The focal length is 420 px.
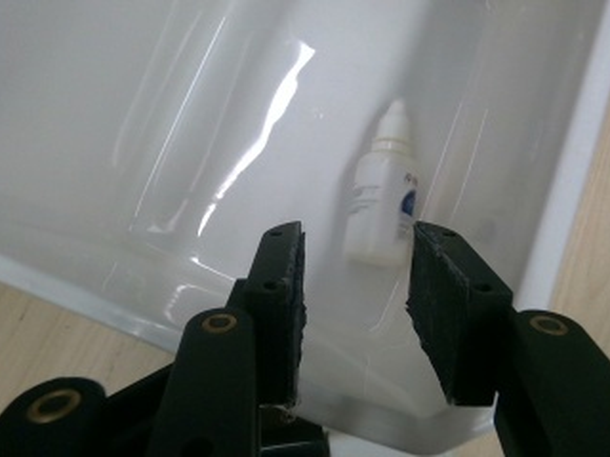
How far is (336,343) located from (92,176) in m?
0.155

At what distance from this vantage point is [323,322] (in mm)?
219

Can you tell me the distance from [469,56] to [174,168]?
0.184 m

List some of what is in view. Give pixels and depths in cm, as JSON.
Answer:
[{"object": "small white dropper bottle", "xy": [382, 195], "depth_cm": 21.3}, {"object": "white tub", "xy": [576, 179], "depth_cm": 9.5}]

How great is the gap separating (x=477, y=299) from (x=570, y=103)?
64 mm

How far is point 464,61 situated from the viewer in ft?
0.782

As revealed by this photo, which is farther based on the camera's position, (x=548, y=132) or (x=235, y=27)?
(x=235, y=27)

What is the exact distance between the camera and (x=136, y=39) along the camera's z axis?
23.3cm

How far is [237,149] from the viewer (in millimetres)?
237

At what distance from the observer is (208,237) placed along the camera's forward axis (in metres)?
0.231

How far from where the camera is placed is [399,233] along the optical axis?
0.209m

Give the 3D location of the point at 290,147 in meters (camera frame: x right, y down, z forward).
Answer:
(-0.008, -0.046, 0.236)

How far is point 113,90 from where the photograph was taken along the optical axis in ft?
0.739

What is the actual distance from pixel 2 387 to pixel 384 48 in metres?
0.283

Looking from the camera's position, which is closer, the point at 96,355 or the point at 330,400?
the point at 330,400

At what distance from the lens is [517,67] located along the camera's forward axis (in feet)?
0.770

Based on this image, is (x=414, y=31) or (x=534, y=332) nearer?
(x=534, y=332)

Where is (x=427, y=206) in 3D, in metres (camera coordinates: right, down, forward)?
(0.068, -0.012, 0.226)
